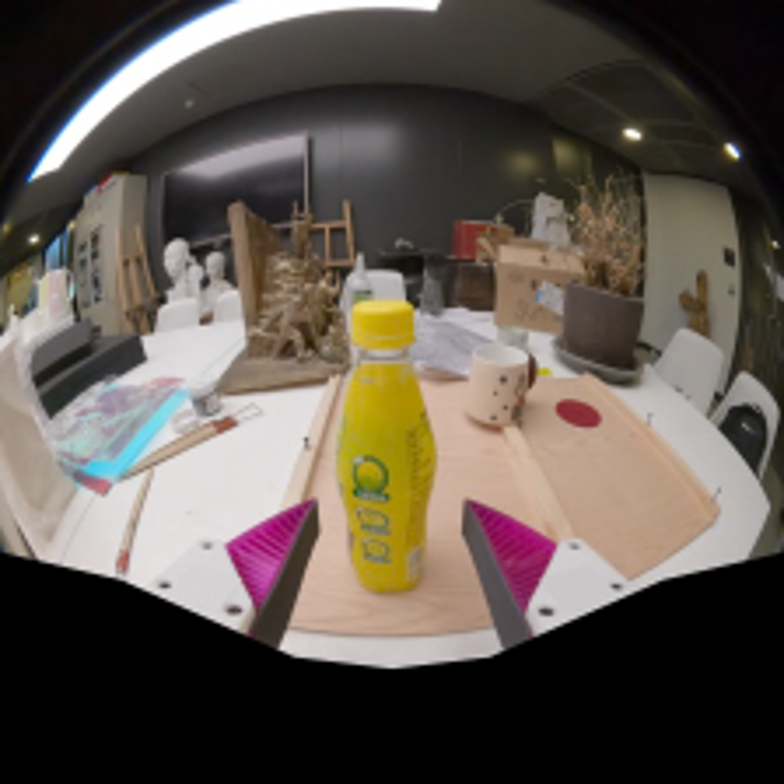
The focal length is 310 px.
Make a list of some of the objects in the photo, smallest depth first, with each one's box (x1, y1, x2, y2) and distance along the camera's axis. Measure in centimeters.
yellow plastic bottle: [336, 301, 438, 592]; 15.5 cm
wooden board: [290, 382, 536, 637]; 37.8 cm
white spotted mug: [466, 343, 539, 427]; 39.0 cm
paintbrush: [122, 406, 262, 480]; 42.4 cm
gray plant pot: [564, 284, 644, 371]; 55.0 cm
cardboard box: [494, 245, 584, 332]; 85.0 cm
white chair: [214, 290, 242, 322]; 137.4 cm
white chair: [154, 298, 200, 332]; 150.7 cm
white chair: [340, 270, 406, 312]; 181.2 cm
white plaster bust: [164, 238, 203, 301]; 191.8 cm
cardboard box: [452, 220, 514, 259]; 193.6 cm
white plaster bust: [203, 252, 234, 315]; 200.3 cm

